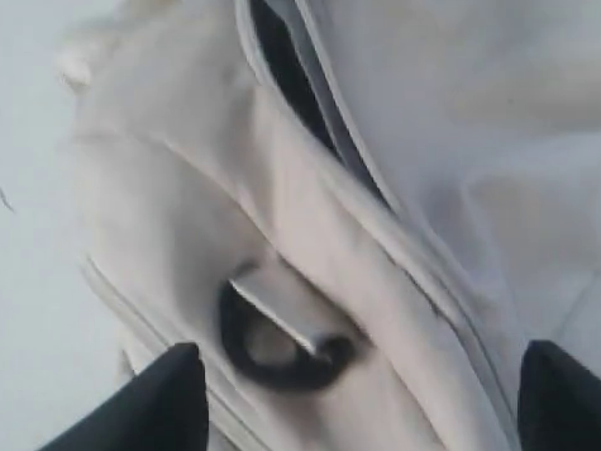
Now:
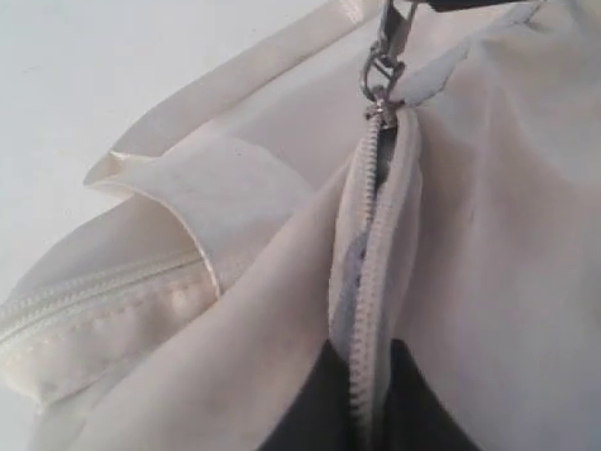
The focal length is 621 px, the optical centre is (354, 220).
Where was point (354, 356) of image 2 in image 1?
moved
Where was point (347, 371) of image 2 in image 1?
on the gripper
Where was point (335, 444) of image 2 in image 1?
on the gripper
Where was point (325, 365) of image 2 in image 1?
on the gripper
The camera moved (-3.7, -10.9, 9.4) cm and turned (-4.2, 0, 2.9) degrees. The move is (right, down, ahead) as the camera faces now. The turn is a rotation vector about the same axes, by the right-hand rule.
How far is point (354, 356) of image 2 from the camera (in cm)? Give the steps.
In image 1: it moved, so can't triangulate
Depth by eye ≈ 10.6 cm
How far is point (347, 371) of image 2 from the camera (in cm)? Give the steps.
In image 1: it moves with the camera, so can't triangulate
Depth by eye ≈ 10.1 cm
